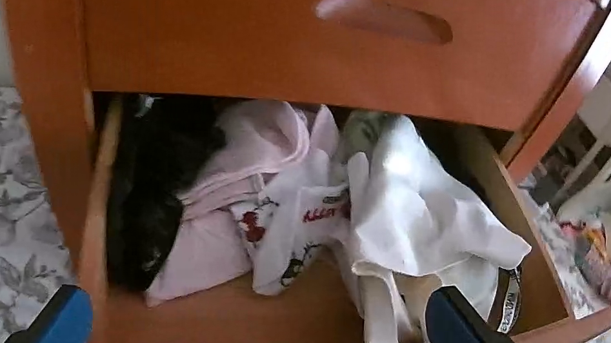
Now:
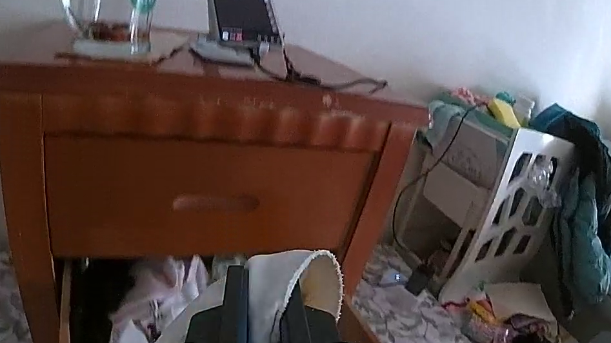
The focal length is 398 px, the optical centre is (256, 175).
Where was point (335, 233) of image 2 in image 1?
[526, 107]
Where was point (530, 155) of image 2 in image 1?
out of view
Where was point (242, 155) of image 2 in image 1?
out of view
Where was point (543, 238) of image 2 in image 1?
out of view
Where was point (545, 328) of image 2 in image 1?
out of view
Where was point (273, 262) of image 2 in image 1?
moved
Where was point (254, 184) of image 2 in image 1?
[453, 1]
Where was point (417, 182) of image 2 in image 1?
hidden
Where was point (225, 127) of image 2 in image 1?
out of view
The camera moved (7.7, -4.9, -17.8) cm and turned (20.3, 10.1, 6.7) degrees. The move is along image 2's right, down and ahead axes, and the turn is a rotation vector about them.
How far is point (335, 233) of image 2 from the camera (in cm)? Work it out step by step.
Same point in image 1: (526, 107)
Lens distortion: too large to triangulate
Depth ≈ 51.4 cm
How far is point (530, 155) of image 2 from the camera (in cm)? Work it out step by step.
Same point in image 1: out of view, so can't triangulate
Depth ≈ 76.7 cm
